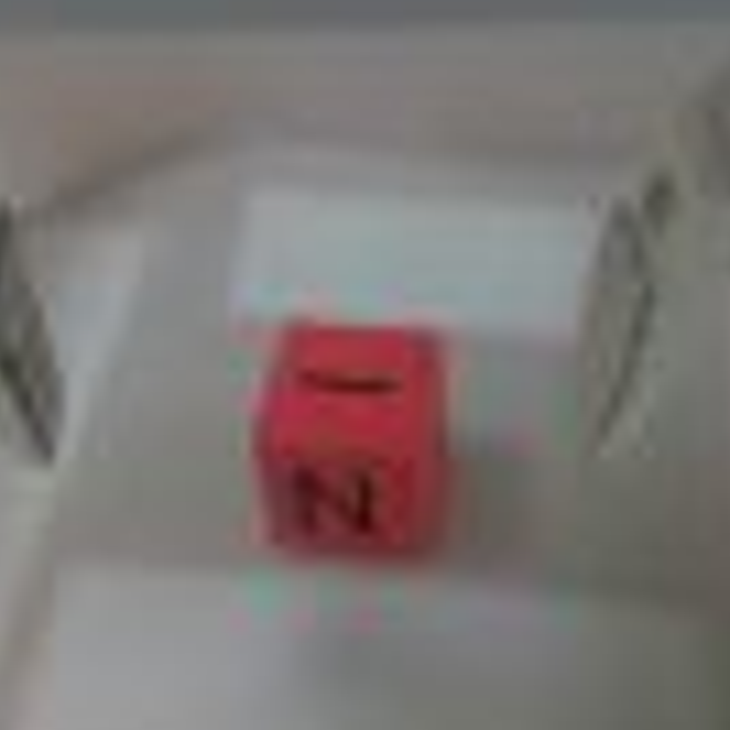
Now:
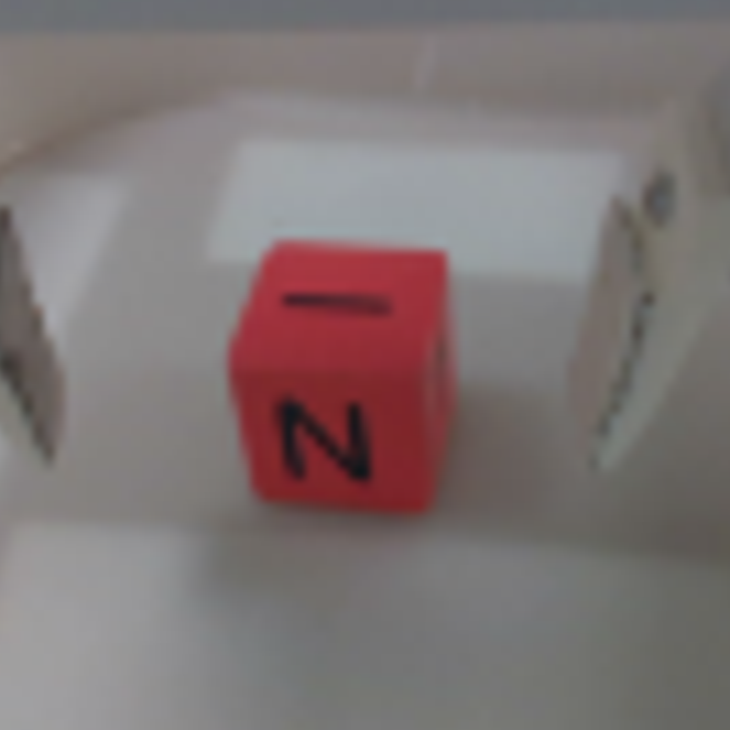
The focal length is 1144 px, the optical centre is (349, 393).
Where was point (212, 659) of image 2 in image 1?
[239, 694]
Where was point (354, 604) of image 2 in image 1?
[362, 644]
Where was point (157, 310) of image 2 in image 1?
[182, 363]
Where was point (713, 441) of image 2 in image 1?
[680, 493]
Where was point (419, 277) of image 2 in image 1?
[420, 357]
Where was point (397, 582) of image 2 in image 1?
[400, 624]
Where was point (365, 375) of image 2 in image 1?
[372, 452]
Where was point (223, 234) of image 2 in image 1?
[240, 287]
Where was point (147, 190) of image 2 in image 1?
[169, 243]
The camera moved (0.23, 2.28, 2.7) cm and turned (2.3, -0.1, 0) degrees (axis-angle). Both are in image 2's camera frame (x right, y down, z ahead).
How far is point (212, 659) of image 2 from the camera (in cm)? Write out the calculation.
In image 1: (239, 694)
Lens distortion: small
Without the rotation = (239, 694) rotated by (-2.3, 0.1, 0) degrees = (240, 744)
Disparity in y = 744 − 659 = 85 px
Pixels from centre = 744 − 393 = 351 px
Depth = (focal length × move down − pixels from centre × move ahead) ÷ disparity = (1144 × 2.28 − 351 × 2.7) ÷ 85 = (2608.32 − 947.7) ÷ 85 = 1660.62 ÷ 85 = 19.5 cm
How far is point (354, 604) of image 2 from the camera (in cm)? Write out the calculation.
In image 1: (362, 644)
Lens distortion: small
Without the rotation = (362, 644) rotated by (-2.3, 0.1, 0) degrees = (364, 693)
Disparity in y = 693 − 604 = 89 px
Pixels from centre = 693 − 393 = 300 px
Depth = (focal length × move down − pixels from centre × move ahead) ÷ disparity = (1144 × 2.28 − 300 × 2.7) ÷ 89 = (2608.32 − 810) ÷ 89 = 1798.32 ÷ 89 = 20.2 cm
